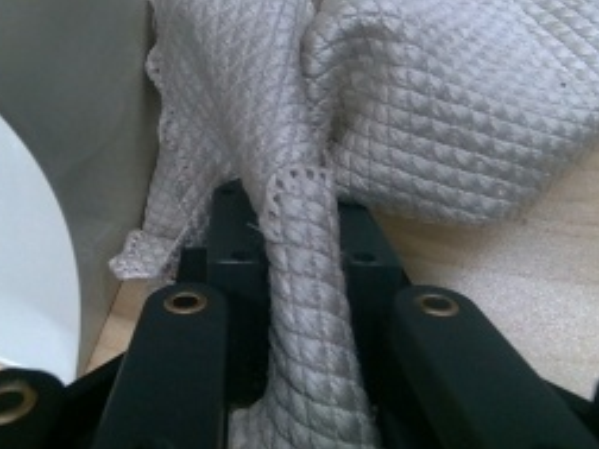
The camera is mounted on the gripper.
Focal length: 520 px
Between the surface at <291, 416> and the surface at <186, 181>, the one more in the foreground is the surface at <291, 416>.
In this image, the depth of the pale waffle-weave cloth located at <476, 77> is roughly 8.4 centimeters.
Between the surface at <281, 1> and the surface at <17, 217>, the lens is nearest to the surface at <281, 1>.
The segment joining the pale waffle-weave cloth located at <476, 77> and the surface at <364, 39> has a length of 1.8 centimeters.
